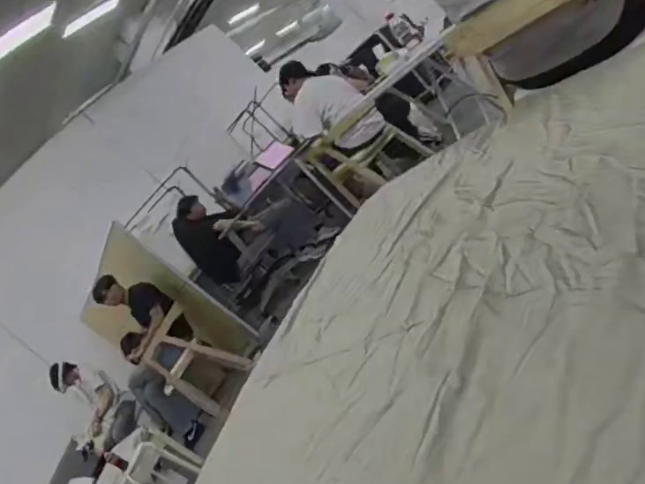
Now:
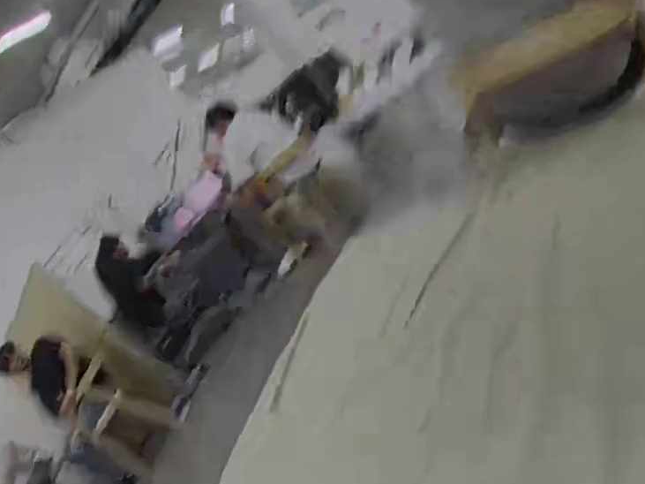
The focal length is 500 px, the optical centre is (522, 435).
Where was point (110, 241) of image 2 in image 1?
[187, 203]
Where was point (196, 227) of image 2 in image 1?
[269, 186]
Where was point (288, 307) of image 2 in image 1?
hidden
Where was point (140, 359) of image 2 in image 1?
[218, 310]
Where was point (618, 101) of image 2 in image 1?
[622, 50]
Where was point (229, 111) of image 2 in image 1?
[298, 77]
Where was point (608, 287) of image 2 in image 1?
[522, 213]
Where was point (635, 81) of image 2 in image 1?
[638, 32]
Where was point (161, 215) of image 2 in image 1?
[238, 176]
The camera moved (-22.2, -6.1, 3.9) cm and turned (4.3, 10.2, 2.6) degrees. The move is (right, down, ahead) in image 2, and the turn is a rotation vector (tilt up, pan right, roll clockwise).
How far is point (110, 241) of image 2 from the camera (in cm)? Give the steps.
Same point in image 1: (187, 203)
Lens distortion: too large to triangulate
Depth: about 267.7 cm
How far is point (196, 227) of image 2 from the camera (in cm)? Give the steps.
Same point in image 1: (269, 186)
Lens distortion: too large to triangulate
Depth: about 301.6 cm
